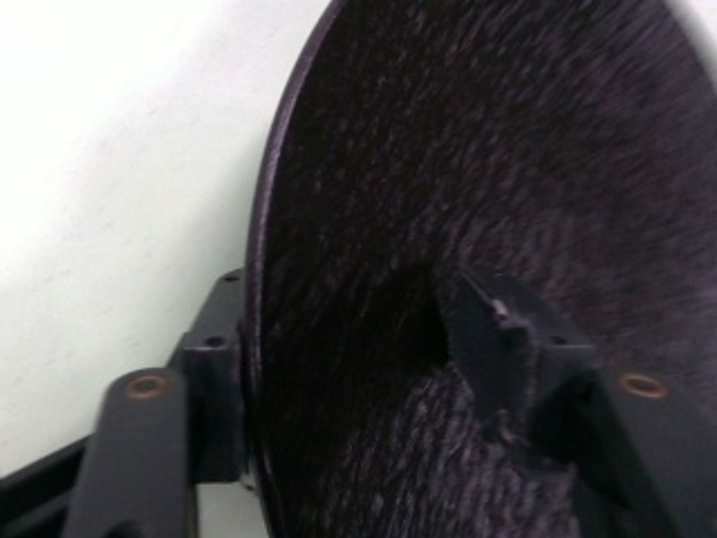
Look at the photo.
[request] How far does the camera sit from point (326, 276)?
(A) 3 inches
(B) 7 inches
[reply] (A)
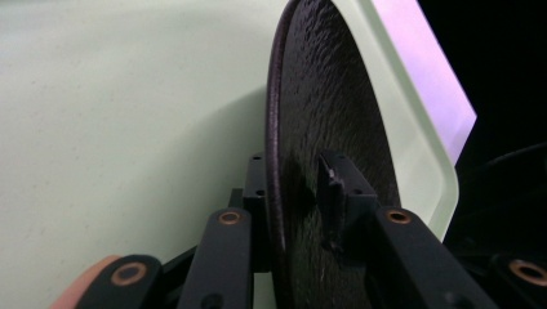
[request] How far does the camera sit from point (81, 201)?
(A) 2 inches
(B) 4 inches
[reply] (B)
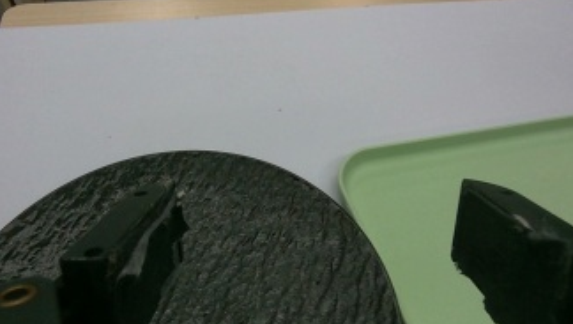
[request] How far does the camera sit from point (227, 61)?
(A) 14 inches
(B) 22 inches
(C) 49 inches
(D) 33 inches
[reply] (A)
